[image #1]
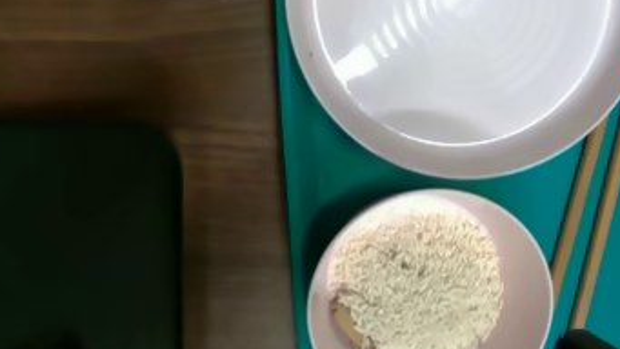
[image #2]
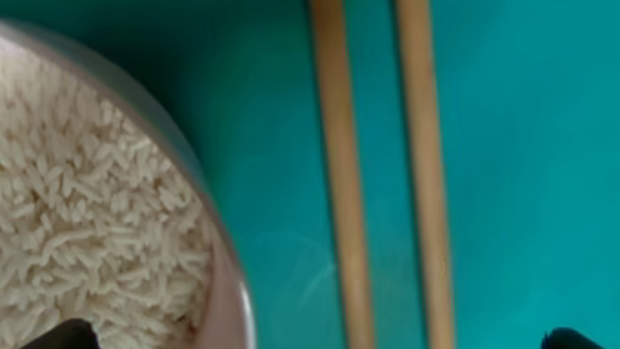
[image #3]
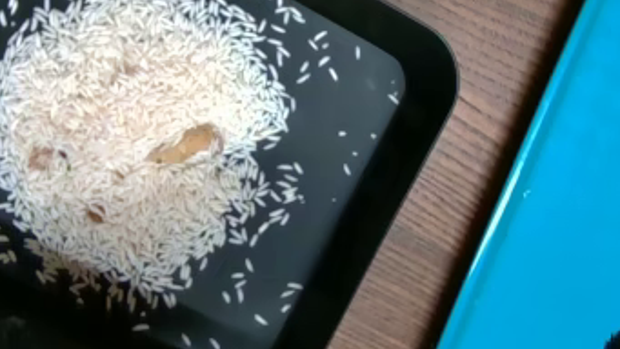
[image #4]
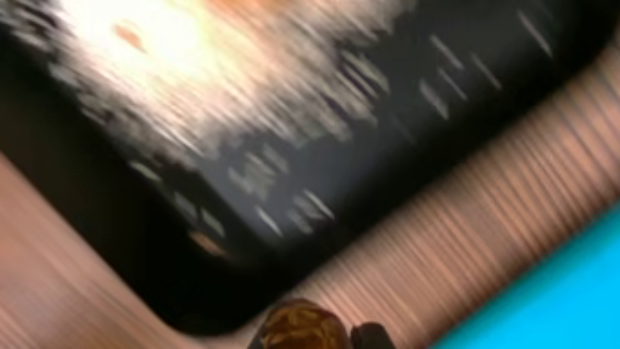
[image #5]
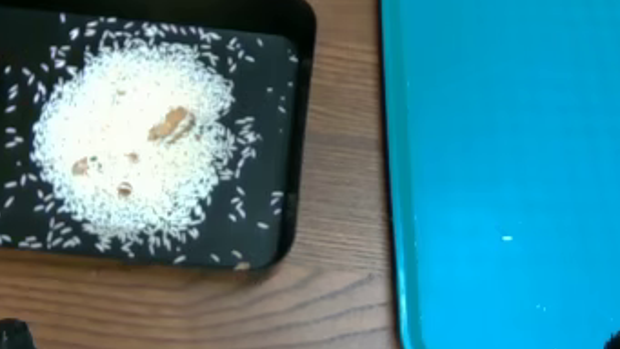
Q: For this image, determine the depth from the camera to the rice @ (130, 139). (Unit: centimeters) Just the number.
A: 38.1
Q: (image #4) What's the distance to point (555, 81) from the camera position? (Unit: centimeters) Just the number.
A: 19.4
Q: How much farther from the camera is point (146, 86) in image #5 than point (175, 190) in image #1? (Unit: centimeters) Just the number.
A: 8.0
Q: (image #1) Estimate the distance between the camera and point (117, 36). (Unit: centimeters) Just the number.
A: 30.0
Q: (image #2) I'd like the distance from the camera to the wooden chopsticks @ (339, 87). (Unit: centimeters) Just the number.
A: 12.9
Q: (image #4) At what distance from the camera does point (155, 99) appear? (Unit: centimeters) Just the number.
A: 22.6
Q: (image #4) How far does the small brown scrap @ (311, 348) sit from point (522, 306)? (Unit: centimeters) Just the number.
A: 16.9
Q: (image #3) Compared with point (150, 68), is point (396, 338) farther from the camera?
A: yes
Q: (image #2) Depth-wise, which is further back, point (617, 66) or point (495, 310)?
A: point (495, 310)
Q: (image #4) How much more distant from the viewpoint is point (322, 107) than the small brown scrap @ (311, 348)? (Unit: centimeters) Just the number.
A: 13.5
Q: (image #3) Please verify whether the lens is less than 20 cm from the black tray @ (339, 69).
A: no
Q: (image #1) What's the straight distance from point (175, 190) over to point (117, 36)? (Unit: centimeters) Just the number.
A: 8.4
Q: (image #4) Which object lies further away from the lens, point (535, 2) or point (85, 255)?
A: point (85, 255)
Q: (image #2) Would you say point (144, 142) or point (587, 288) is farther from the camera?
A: point (587, 288)
